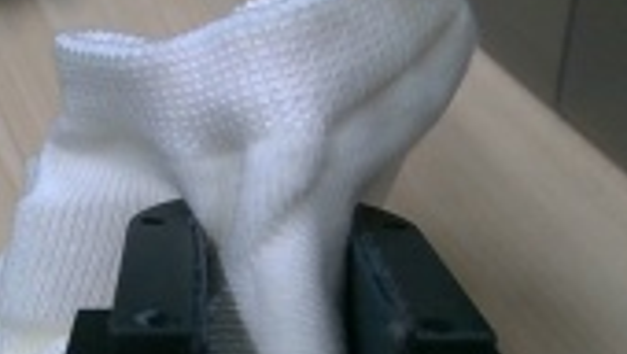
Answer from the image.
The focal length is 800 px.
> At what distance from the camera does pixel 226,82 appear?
Roughly 9.1 cm.
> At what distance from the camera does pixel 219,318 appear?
Roughly 8.8 cm.
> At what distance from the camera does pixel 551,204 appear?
Roughly 16.2 cm.
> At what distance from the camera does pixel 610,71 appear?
Roughly 15.3 cm.
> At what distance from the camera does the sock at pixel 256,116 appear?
Roughly 9.1 cm.
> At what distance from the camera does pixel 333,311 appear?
Roughly 8.9 cm.
